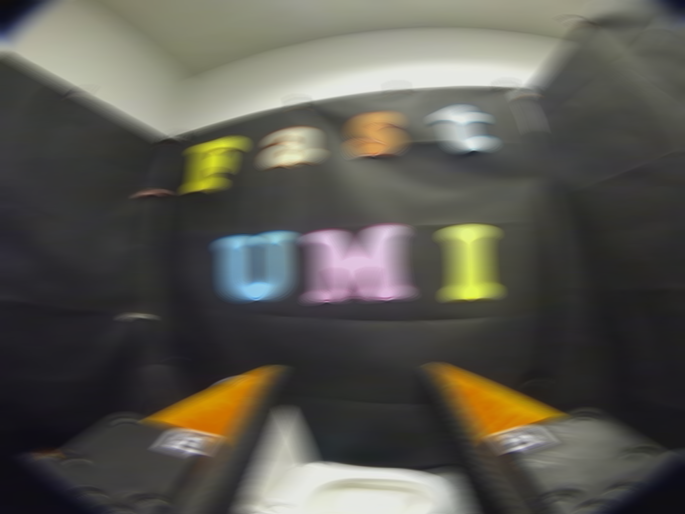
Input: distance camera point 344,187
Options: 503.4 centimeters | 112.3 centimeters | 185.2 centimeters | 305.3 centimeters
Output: 112.3 centimeters
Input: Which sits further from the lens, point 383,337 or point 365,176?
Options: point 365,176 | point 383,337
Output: point 365,176
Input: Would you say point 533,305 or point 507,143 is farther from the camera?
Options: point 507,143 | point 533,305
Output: point 507,143
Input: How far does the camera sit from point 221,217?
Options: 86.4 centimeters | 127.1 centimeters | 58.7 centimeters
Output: 127.1 centimeters
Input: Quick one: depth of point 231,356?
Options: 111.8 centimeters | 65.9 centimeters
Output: 111.8 centimeters
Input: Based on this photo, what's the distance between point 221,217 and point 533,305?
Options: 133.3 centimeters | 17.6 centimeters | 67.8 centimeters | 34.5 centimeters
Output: 133.3 centimeters
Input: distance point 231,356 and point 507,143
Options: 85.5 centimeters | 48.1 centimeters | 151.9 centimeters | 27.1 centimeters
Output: 151.9 centimeters
